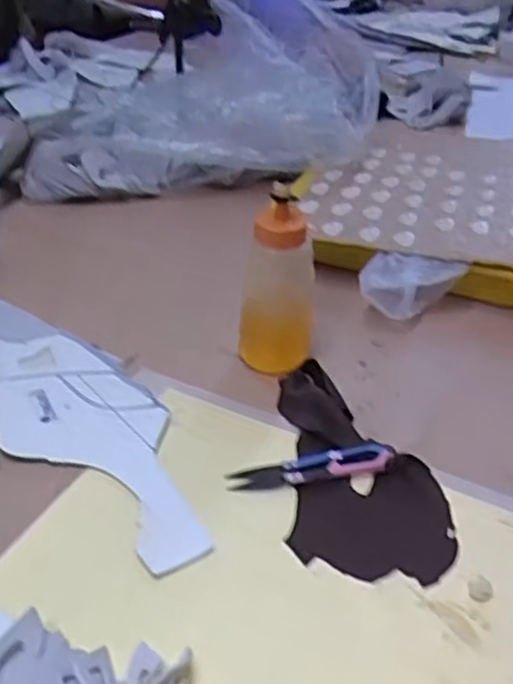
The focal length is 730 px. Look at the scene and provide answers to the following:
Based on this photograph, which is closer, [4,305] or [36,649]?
[36,649]

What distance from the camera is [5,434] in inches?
17.44

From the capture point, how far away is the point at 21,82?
108.6 centimetres

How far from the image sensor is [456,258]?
1.871 ft

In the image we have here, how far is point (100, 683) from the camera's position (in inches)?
12.18

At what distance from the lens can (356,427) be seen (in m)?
0.46

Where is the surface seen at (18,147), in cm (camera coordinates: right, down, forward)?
(-23.4, -19.1, 71.1)

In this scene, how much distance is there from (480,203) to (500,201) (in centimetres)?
1.8

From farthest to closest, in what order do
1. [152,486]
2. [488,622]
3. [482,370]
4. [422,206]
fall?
[422,206], [482,370], [152,486], [488,622]

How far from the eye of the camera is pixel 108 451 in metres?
0.44

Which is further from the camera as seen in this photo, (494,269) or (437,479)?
(494,269)

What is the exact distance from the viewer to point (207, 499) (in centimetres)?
41.5

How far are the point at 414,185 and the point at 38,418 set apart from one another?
1.360ft

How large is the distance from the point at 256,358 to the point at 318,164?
280mm

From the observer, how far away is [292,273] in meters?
0.47

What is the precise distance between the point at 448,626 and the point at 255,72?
56.4 cm

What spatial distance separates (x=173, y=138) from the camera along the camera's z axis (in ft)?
2.34

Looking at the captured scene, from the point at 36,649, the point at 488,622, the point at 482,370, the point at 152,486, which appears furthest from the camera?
the point at 482,370

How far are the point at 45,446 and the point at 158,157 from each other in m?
0.38

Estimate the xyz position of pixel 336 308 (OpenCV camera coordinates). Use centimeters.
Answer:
(6.4, -2.7, 58.2)

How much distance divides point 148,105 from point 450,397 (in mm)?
448

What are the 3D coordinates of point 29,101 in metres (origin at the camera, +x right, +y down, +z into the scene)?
(-0.326, -0.345, 1.041)

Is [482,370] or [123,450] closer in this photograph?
[123,450]
